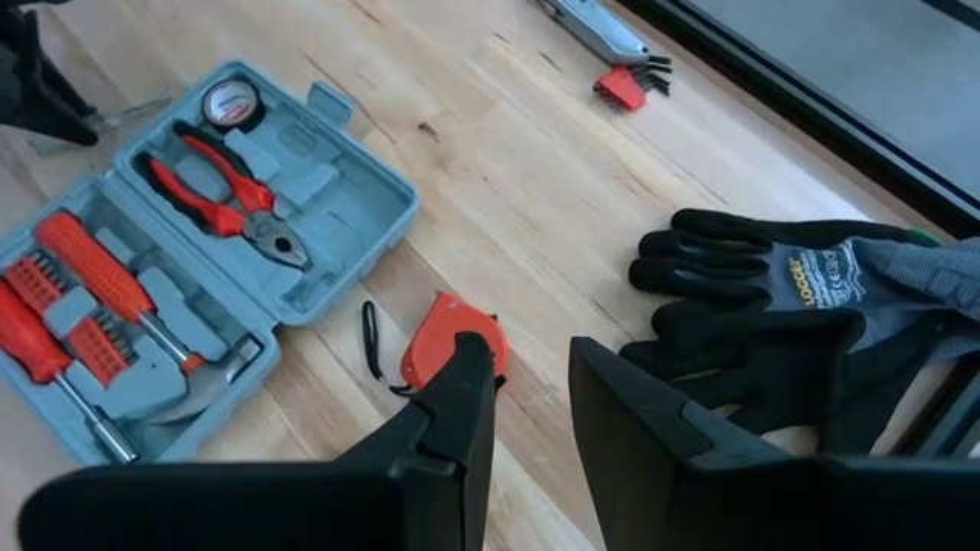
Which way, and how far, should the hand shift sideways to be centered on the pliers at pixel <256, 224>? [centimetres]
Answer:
17 centimetres left.
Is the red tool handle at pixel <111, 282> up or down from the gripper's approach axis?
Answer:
Down.
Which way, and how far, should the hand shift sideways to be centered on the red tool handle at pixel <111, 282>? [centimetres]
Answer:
26 centimetres left.
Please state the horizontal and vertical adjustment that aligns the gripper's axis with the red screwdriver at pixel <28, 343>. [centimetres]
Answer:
30 centimetres left; 9 centimetres down.
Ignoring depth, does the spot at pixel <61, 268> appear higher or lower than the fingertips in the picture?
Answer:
Higher.
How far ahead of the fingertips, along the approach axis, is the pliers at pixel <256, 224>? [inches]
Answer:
Approximately 9 inches.
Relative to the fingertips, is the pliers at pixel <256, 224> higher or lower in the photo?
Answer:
Higher.
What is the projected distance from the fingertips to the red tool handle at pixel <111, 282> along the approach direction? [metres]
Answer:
Approximately 0.20 metres.
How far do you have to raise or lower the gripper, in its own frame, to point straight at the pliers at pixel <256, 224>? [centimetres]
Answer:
3 centimetres down.
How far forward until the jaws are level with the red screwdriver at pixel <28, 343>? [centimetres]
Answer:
Approximately 18 centimetres.
